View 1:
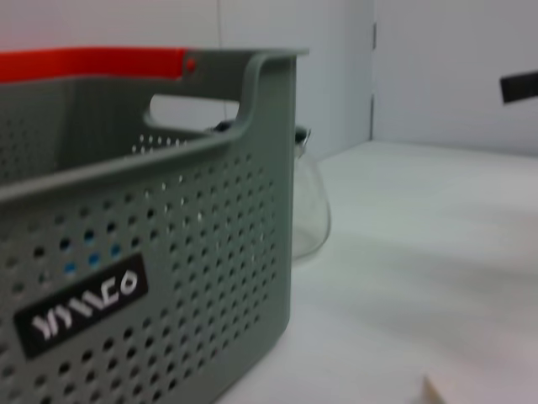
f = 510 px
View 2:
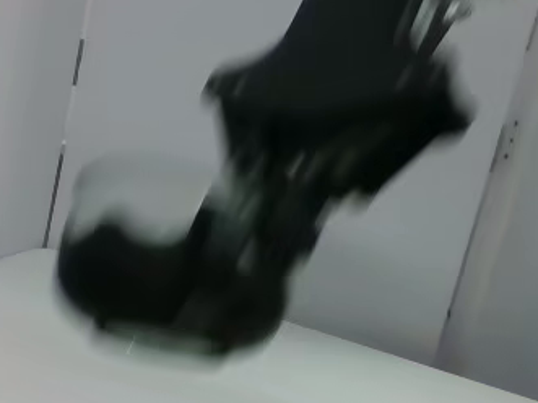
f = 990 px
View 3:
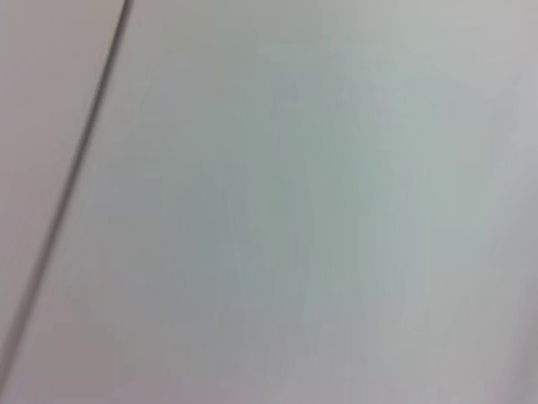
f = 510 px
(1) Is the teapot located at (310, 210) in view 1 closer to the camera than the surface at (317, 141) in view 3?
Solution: nope
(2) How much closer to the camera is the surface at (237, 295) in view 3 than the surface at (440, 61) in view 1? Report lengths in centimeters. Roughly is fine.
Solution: 51 centimeters
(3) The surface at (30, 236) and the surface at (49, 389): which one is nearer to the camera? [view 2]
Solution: the surface at (49, 389)
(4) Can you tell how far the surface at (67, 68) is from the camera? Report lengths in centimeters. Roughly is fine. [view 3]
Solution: 25 centimeters
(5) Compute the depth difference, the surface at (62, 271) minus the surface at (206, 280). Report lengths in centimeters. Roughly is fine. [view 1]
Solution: -7 centimeters
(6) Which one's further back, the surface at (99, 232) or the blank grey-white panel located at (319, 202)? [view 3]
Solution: the blank grey-white panel located at (319, 202)
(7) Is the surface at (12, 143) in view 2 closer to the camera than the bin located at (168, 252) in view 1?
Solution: nope
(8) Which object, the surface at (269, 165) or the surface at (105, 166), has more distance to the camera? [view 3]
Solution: the surface at (269, 165)
